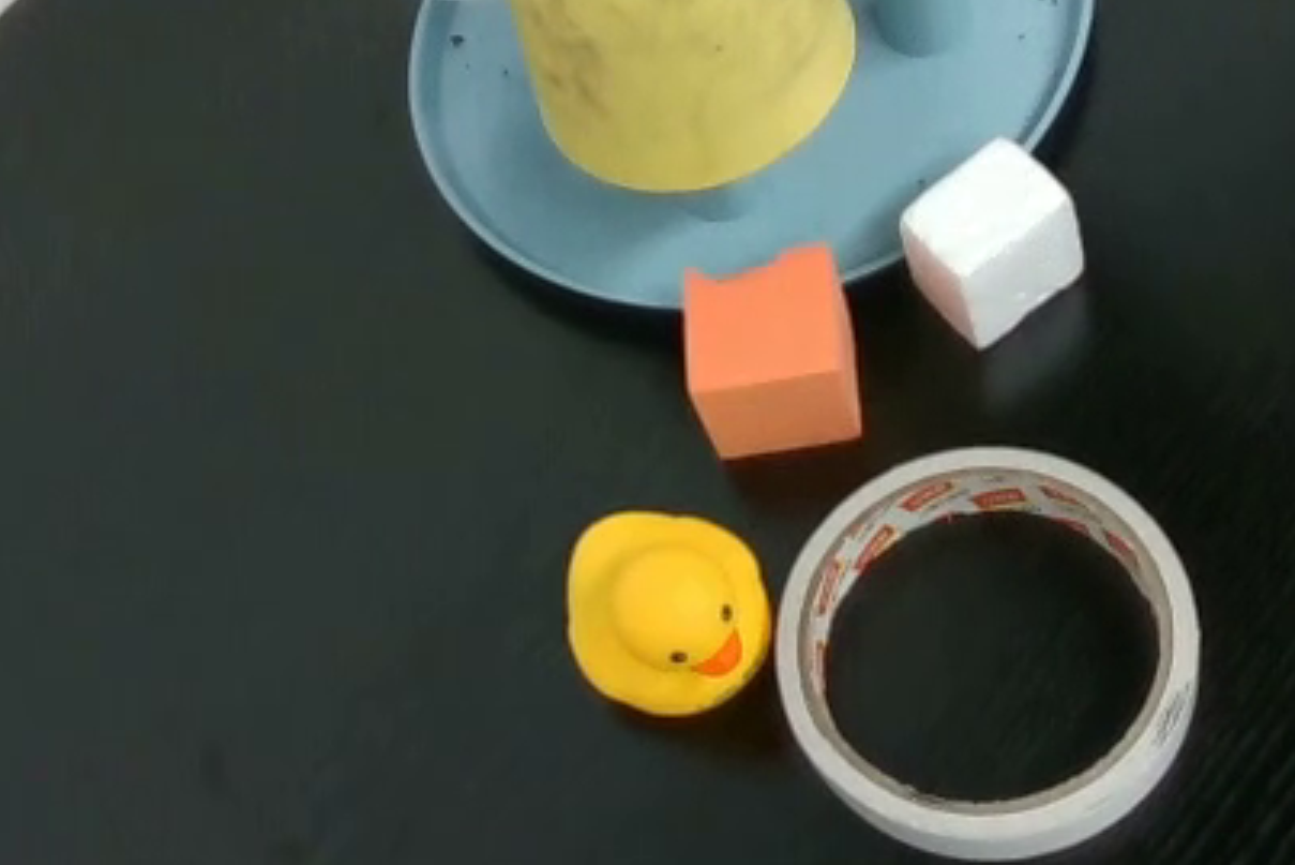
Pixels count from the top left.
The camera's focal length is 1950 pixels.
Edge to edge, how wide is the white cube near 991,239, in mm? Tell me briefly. In reality, the white cube near 991,239 is 44 millimeters wide.
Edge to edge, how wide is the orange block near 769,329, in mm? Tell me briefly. In reality, the orange block near 769,329 is 41 millimeters wide.
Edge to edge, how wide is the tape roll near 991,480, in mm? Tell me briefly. In reality, the tape roll near 991,480 is 94 millimeters wide.
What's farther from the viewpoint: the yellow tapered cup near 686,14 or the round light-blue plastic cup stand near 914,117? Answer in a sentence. Between the yellow tapered cup near 686,14 and the round light-blue plastic cup stand near 914,117, the object deeper in the scene is the round light-blue plastic cup stand.
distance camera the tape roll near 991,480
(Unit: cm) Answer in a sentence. The tape roll near 991,480 appears at a camera distance of 46.7 centimeters.
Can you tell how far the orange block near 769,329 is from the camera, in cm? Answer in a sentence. The distance between the lens and the orange block near 769,329 is 47.5 centimeters.
